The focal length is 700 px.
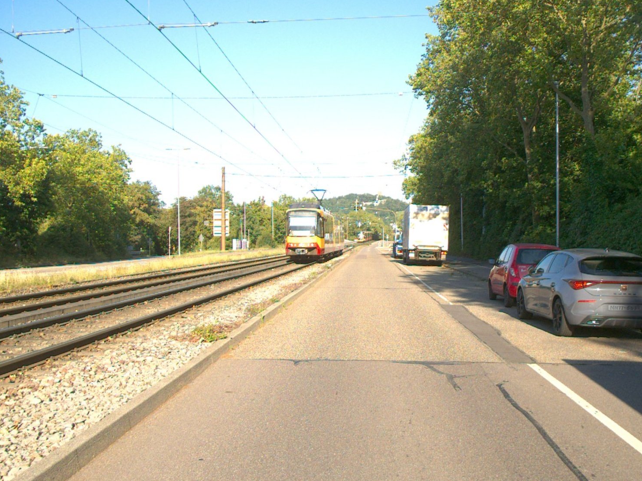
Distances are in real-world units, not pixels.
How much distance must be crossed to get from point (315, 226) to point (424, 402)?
38466 mm

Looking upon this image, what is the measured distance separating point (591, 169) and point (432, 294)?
447 inches

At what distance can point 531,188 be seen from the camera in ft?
126

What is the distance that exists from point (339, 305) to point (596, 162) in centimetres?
1612

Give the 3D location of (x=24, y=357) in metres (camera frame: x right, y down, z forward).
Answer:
(-3.28, 1.24, 7.92)

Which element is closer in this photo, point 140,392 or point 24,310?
point 140,392

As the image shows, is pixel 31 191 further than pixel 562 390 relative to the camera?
Yes

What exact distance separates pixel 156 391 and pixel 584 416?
384 cm

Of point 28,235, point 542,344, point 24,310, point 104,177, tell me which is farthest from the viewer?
point 104,177

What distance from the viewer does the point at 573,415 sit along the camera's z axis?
6162 millimetres

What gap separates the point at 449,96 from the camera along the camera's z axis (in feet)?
153

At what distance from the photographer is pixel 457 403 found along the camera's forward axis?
6.66 metres

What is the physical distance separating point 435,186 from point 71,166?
35.7 m

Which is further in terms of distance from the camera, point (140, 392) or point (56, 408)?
point (140, 392)

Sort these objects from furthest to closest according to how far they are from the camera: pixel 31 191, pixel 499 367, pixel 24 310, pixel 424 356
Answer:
pixel 31 191, pixel 24 310, pixel 424 356, pixel 499 367

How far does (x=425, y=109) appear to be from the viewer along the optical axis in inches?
2135

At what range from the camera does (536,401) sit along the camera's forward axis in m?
6.70

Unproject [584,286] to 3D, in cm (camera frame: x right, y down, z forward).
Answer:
(428, 72, 1120)

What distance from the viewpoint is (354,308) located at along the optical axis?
15.9 metres

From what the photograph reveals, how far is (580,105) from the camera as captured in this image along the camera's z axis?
34.0 m

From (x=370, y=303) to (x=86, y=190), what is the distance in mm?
61725

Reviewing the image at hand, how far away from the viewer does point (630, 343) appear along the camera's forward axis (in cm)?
1083

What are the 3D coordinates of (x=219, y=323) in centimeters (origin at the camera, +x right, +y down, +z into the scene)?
(-169, 132, 1180)
